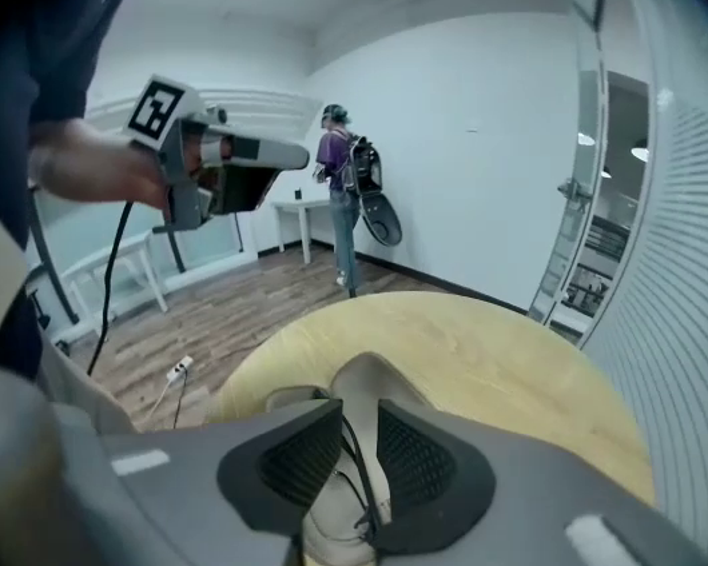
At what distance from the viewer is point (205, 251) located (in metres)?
2.533

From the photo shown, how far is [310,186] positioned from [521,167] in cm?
249.4

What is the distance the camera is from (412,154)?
5.396ft

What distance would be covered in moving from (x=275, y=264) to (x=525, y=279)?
273.5 centimetres

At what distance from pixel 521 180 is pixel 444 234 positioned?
76.1 cm

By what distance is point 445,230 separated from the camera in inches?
66.09

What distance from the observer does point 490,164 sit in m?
1.224

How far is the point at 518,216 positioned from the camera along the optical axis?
1205 mm

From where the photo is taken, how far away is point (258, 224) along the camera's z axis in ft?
8.935

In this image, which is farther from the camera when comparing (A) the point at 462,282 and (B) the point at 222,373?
(A) the point at 462,282

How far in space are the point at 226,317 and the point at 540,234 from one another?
2.670 metres

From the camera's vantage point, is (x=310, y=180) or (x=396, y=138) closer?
(x=396, y=138)

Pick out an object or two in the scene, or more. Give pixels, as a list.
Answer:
- person [345, 184]
- case [330, 537]

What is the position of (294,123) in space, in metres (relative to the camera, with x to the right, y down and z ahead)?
(-0.833, -2.247, 2.427)

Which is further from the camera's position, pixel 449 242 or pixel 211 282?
pixel 211 282

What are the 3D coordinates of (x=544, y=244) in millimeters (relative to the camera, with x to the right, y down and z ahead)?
(1357, -308, 1120)

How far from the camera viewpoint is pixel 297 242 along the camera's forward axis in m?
3.172

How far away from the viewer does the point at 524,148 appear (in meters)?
1.008
